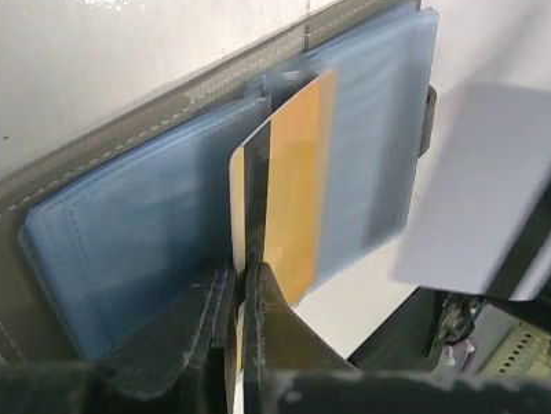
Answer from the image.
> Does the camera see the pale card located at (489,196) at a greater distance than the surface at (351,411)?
Yes.
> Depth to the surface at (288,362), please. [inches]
3.1
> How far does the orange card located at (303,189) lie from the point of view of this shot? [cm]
15.7
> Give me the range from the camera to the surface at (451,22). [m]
0.213
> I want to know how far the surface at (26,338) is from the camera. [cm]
11.5
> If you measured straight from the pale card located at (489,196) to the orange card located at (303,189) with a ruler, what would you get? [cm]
6.6
